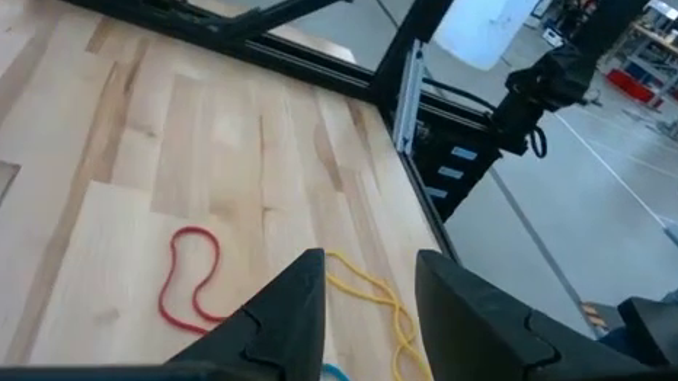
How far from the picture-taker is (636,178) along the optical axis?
13.688ft

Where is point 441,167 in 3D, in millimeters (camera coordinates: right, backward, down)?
(162, -753, -36)

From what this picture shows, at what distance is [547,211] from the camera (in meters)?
2.817

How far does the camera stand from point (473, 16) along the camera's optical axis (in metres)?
4.092

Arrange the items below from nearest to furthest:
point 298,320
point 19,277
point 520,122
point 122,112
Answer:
1. point 298,320
2. point 19,277
3. point 122,112
4. point 520,122

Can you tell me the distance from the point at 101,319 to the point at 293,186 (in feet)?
0.699

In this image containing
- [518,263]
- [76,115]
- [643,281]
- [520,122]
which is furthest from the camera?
[643,281]

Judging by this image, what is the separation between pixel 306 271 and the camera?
91 mm

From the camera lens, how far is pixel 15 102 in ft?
1.180

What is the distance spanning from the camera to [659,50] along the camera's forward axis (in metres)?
4.955

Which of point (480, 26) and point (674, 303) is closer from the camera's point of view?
point (674, 303)

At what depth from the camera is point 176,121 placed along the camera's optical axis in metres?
0.435

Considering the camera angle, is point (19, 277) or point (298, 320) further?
point (19, 277)

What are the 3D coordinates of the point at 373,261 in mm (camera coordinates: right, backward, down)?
(29, -410, 61)

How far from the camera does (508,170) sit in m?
3.031

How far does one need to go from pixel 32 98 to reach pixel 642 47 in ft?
19.751

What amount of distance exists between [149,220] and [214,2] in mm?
432

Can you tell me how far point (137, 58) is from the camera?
0.484m

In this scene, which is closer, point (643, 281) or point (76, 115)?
point (76, 115)

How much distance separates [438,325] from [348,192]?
38.6 centimetres

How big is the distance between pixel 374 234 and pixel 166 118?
221 millimetres

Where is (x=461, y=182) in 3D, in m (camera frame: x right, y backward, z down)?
(0.201, -0.776, -0.013)

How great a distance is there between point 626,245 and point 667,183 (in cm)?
204.2
